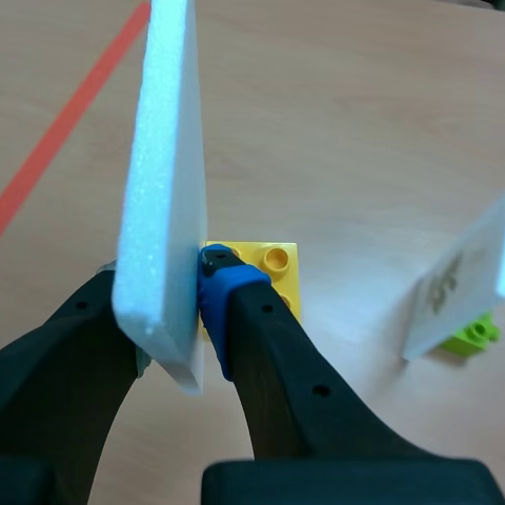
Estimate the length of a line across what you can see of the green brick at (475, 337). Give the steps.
Real span ≈ 3.1 cm
Endpoints: (450, 353), (495, 325)
Apparent span = sqrt((495 - 450)^2 + (353 - 325)^2) = 53 px
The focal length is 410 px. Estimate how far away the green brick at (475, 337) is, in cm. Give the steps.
Distance from the camera = focal length * real span / apparent span = 410 * 3.1 / 53 = 24.0 cm
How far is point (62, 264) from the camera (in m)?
0.29
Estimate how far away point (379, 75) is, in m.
0.38
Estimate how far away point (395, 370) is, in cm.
24.9
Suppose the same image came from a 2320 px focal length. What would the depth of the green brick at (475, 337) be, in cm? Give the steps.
Distance from the camera = focal length * real span / apparent span = 2320 * 3.1 / 53 = 135.7 cm
